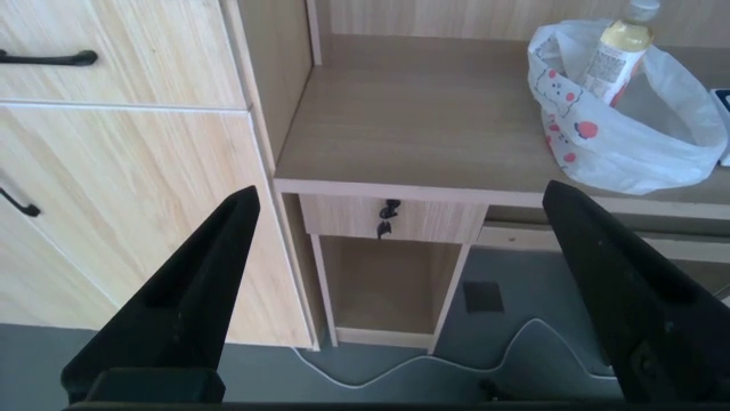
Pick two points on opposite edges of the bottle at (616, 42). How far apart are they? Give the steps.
Physical size ≈ 6.5 cm
Opposite edges: (601, 35), (642, 56)
Size in pixels = √((642 − 601)² + (56 − 35)²) = 46 px
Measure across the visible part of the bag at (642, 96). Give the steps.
Physical size ≈ 24.5 cm
Opposite edges: (545, 129), (696, 79)
Size in pixels = √((696 − 545)² + (129 − 79)²) = 159 px
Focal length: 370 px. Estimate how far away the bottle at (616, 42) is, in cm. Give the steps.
Depth = focal length × physical size / size in pixels = 370 × 6.5 / 46 = 52.3 cm
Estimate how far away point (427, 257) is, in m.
1.109
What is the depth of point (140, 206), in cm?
59.2
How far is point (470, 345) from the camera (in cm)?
106.5
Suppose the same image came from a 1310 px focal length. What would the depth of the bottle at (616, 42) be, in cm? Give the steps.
Depth = focal length × physical size / size in pixels = 1310 × 6.5 / 46 = 185.1 cm
